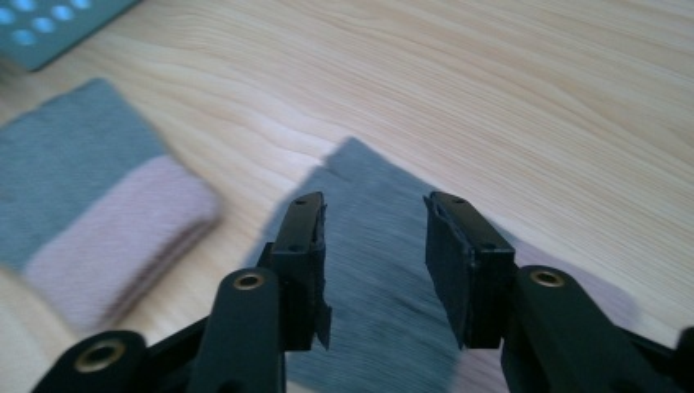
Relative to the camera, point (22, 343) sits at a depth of six inches.
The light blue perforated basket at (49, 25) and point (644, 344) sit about fourteen inches from each other.
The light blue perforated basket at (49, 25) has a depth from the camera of ten inches.
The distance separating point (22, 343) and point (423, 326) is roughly seven inches.
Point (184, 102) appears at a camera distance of nine inches.
